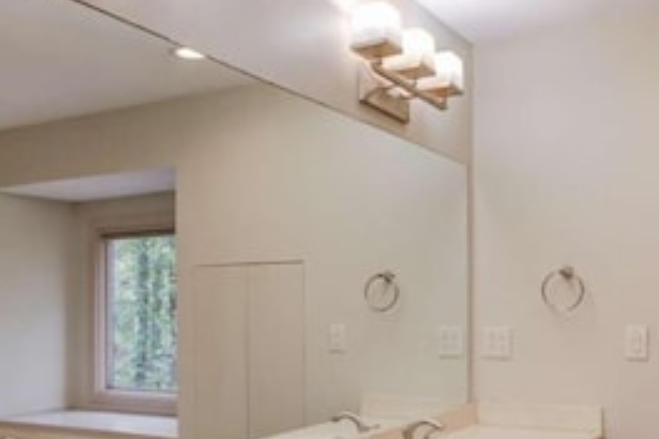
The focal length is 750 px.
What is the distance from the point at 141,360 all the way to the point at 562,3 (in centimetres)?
193

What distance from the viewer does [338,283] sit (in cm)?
235

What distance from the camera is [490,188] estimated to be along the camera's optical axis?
3012 millimetres

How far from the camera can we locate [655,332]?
2.62 meters

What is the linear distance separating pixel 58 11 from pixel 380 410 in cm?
155

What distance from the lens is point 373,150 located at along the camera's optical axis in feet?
8.24

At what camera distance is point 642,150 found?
2.72m

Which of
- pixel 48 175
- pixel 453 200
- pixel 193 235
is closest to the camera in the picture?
pixel 48 175

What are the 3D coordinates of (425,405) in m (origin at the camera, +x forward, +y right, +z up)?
(2.64, 0.35, -0.68)

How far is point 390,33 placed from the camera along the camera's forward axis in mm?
2257

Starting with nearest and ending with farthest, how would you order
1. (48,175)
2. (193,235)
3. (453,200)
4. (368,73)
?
(48,175) < (193,235) < (368,73) < (453,200)

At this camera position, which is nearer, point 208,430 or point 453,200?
point 208,430

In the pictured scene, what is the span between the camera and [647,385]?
2.62 metres

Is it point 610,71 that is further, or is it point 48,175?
point 610,71

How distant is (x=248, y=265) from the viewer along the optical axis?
2008 mm

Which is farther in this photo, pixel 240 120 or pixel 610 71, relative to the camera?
pixel 610 71

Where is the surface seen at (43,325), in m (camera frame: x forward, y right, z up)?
(1.60, -0.60, -0.23)

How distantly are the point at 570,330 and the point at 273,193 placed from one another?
1.35m

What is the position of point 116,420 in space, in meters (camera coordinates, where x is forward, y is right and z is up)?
(1.67, -0.48, -0.46)

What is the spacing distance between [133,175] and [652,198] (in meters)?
1.86

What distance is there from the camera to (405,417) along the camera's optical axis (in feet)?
8.27

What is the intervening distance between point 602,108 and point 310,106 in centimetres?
124

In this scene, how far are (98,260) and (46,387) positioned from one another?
30 cm
